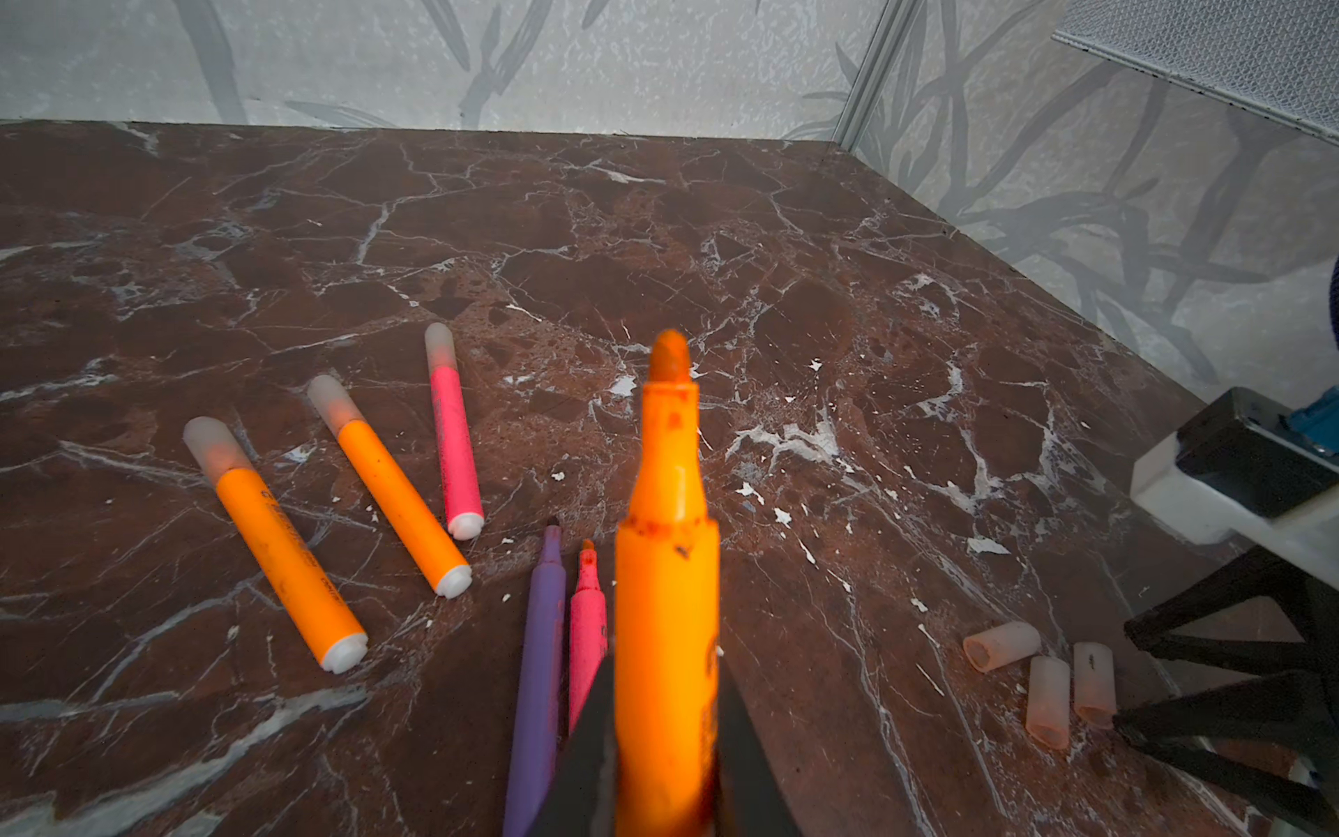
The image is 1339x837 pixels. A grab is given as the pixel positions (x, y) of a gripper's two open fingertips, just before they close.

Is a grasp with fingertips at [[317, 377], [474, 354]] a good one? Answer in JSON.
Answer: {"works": false, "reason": "off_balance"}

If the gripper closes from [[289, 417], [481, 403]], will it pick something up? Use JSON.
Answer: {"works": true}

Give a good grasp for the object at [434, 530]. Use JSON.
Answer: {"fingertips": [[312, 467], [491, 436]]}

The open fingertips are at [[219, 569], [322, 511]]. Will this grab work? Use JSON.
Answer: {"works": true}

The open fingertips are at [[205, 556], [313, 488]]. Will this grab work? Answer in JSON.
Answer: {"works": true}

